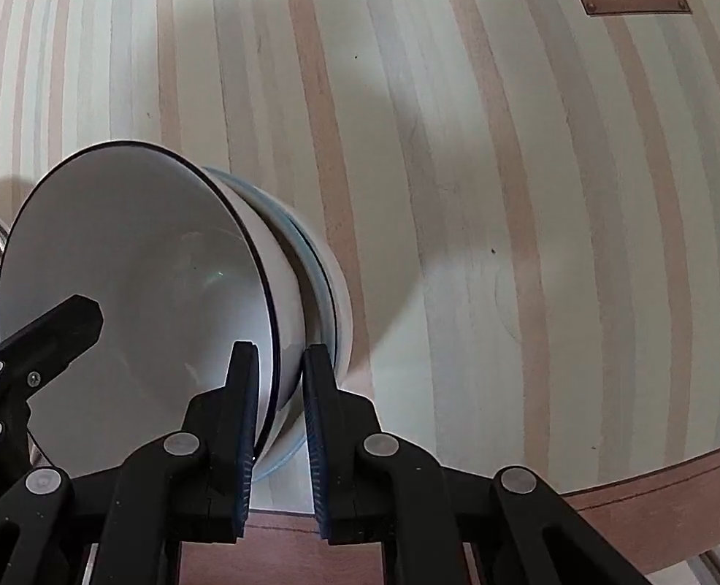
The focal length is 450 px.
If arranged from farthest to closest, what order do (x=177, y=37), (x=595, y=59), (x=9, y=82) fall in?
(x=9, y=82)
(x=177, y=37)
(x=595, y=59)

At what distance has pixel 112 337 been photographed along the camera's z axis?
164 millimetres

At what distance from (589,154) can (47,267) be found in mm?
231

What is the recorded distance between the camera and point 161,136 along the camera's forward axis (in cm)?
21.6

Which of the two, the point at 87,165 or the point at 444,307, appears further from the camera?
the point at 444,307

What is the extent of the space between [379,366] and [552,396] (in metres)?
0.084

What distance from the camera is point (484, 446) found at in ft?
0.659

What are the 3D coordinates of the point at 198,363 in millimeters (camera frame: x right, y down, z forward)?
(-62, 29, 168)

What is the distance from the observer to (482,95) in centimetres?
18.8

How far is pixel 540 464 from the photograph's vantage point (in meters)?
0.197

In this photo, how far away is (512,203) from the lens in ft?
0.624

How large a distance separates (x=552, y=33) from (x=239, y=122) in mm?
164

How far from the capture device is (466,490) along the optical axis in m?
0.077

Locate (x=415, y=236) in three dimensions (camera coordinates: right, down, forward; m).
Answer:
(0.025, -0.024, 0.199)

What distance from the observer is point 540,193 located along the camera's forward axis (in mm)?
188

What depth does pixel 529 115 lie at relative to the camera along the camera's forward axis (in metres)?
0.185

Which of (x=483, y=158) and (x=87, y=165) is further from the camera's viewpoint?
(x=483, y=158)

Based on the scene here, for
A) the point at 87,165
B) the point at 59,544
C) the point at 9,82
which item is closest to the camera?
the point at 59,544

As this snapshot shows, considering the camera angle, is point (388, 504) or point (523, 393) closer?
point (388, 504)

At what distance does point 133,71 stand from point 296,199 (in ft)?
0.432

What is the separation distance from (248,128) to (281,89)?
0.085 ft

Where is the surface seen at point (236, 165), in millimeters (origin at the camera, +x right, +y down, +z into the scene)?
(-60, -62, 210)

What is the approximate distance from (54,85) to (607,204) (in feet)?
1.099
